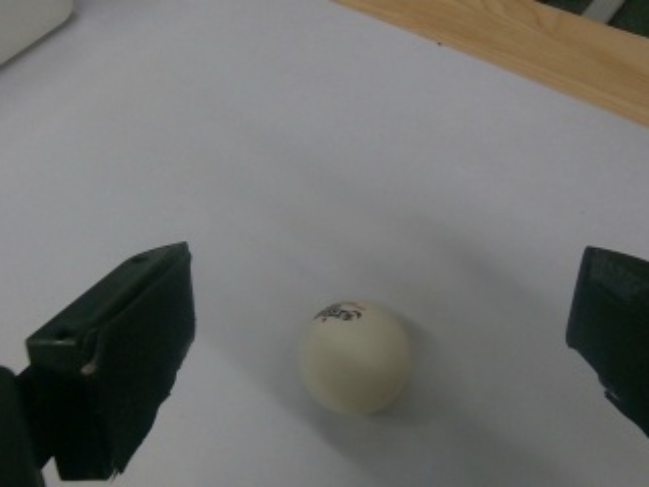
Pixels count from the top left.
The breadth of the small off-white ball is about 38 mm.
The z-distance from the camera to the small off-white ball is 145 mm.
